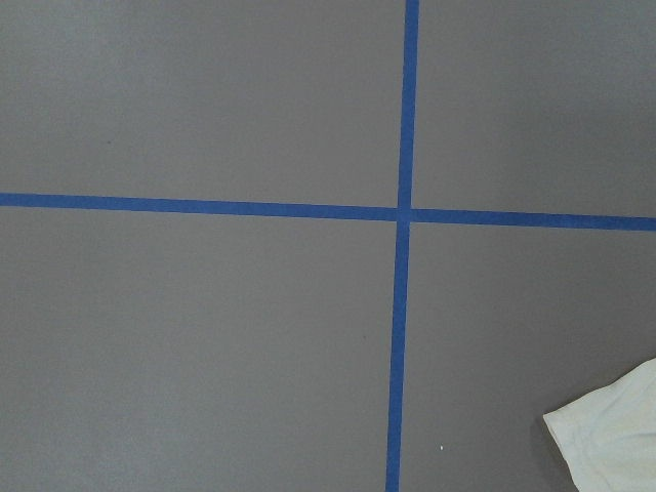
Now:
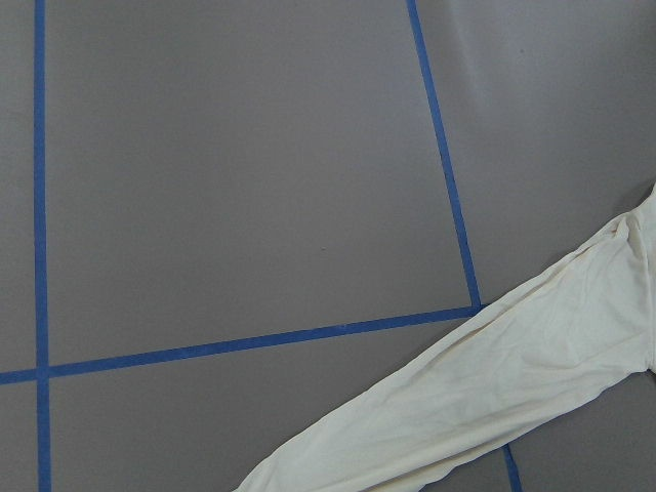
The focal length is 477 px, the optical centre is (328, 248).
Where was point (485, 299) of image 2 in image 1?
out of view
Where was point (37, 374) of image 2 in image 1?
[398, 215]
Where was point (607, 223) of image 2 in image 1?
out of view
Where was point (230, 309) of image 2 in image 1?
[629, 177]
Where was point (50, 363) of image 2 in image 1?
[413, 206]
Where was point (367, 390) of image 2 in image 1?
out of view
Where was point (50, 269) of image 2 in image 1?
[420, 92]
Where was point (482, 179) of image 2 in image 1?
out of view
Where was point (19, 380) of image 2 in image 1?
[378, 218]
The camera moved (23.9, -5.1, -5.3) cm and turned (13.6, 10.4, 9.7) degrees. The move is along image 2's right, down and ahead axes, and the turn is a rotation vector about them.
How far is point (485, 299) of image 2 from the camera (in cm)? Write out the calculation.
Match in image 1: out of view, so can't triangulate
Depth by eye ≈ 47.2 cm
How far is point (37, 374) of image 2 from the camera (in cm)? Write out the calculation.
Match in image 1: (398, 215)
Lens distortion: small
With the camera's turn undone = (398, 215) rotated by (-13.6, -10.4, -9.7) degrees = (314, 325)
Shift in x = 314 − 37 = 277 px
Pixels from centre = 314 − 328 = -14 px
Depth = (focal length × move right − pixels from centre × move ahead) ÷ shift = (477 × 23.9 − (-14) × (-5.3)) ÷ 277 = (11400.3 − 74.2) ÷ 277 = 11326.1 ÷ 277 = 40.9 cm
